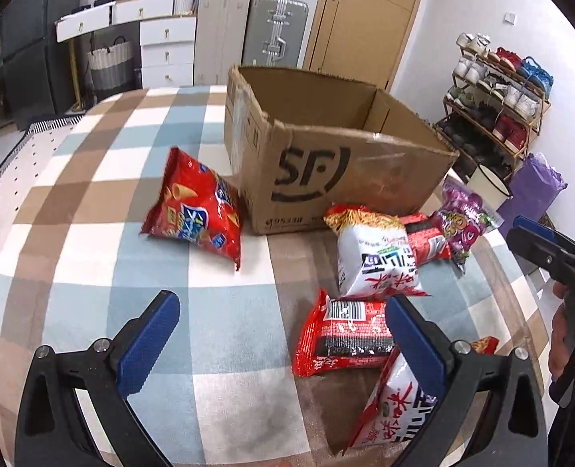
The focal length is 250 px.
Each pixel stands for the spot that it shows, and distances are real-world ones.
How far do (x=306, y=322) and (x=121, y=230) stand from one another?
0.177 meters

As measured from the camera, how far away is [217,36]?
107.5 centimetres

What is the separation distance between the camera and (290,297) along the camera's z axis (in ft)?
0.609

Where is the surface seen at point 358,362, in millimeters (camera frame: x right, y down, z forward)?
(47, 85, 142)

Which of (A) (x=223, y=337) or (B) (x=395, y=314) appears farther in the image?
(A) (x=223, y=337)

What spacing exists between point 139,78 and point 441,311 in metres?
1.928

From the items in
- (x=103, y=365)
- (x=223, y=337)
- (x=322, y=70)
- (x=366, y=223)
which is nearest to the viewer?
(x=103, y=365)

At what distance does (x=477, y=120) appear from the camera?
110.6 cm

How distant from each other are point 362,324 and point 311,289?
55 millimetres

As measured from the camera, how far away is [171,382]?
12.6 cm

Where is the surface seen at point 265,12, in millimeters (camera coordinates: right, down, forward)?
(-119, -1297, 1001)

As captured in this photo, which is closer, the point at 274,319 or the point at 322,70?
the point at 274,319

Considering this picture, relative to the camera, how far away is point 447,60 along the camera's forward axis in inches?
55.81

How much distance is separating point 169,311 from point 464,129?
1.955m

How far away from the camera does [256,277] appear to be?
0.191 m

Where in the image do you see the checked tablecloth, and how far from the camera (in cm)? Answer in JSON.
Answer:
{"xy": [88, 227], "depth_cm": 17.9}

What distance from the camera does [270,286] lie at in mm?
188

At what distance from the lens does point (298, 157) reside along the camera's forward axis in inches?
6.12

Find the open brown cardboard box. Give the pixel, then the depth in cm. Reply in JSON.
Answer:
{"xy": [340, 171], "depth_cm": 17.5}
